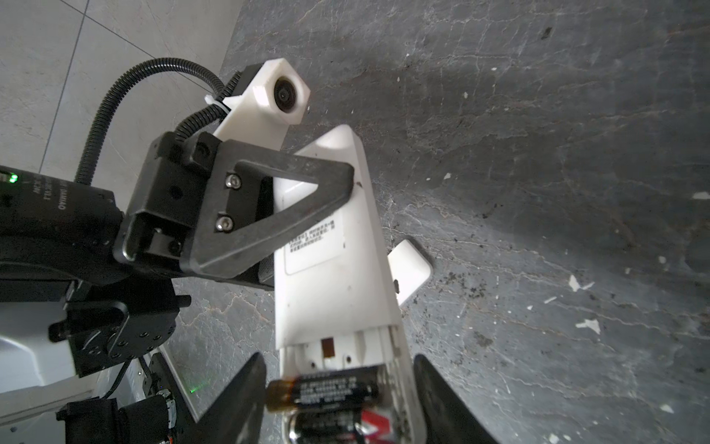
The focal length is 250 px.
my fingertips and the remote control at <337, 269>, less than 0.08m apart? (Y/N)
Y
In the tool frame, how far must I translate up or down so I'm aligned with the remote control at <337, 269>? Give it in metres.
0.029m up
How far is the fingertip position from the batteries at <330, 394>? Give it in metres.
0.012m
